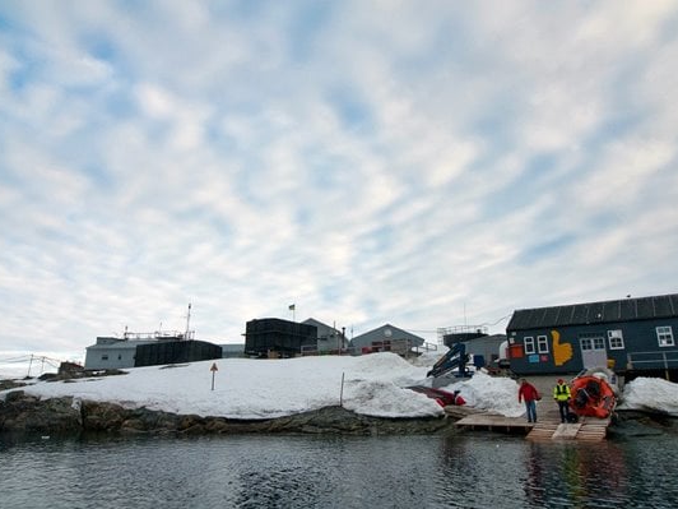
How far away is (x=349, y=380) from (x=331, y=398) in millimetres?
3100

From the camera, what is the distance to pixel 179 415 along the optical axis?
3177 cm

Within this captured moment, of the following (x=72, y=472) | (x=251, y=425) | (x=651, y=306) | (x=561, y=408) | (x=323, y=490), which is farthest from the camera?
(x=651, y=306)

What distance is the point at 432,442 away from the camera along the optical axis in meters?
23.7

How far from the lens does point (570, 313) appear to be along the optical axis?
40.8 metres

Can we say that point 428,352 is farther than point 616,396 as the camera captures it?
Yes

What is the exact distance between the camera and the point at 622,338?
3724 centimetres

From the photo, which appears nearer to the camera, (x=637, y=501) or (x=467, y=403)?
(x=637, y=501)

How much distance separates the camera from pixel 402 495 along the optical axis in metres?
12.7

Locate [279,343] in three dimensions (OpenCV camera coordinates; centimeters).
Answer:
(-757, 1151, 6003)

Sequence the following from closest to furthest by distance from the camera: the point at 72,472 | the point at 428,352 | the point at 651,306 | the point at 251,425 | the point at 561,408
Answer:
the point at 72,472 → the point at 561,408 → the point at 251,425 → the point at 651,306 → the point at 428,352

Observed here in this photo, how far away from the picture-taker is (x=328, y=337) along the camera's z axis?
7621 cm

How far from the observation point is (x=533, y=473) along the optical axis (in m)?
14.7

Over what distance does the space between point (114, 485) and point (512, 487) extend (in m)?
12.1

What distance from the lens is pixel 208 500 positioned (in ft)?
42.0

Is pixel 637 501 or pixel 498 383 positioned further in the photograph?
pixel 498 383

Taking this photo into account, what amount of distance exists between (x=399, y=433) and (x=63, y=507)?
19.7m

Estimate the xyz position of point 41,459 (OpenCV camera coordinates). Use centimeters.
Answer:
(-1265, 875, 2008)

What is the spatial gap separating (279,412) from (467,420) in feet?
40.4

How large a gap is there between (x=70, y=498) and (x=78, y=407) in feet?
75.8

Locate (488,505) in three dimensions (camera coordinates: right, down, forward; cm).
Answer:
(368, 617, 1139)

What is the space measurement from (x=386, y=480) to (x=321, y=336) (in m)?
63.3

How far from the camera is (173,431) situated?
30.5m
